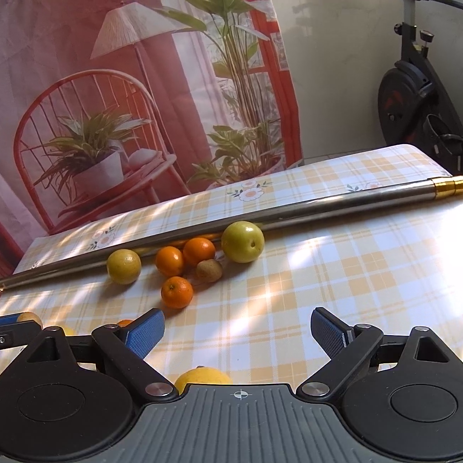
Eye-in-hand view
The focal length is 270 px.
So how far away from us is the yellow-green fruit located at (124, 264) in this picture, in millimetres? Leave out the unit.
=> 318
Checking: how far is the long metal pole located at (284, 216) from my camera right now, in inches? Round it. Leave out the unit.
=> 13
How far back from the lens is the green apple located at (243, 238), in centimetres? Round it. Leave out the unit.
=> 29
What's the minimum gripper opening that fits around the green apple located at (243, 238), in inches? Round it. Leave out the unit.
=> 2
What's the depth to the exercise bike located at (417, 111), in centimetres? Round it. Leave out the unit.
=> 74
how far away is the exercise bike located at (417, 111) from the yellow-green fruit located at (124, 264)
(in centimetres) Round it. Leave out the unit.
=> 107
